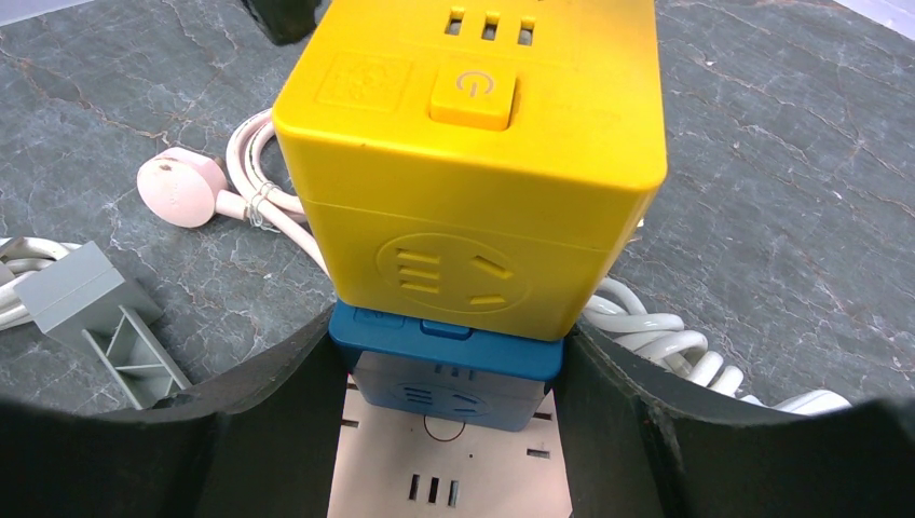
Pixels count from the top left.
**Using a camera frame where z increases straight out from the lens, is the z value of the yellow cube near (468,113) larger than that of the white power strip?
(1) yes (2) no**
(2) no

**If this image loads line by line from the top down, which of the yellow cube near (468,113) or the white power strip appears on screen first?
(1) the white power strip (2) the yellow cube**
(2) the yellow cube

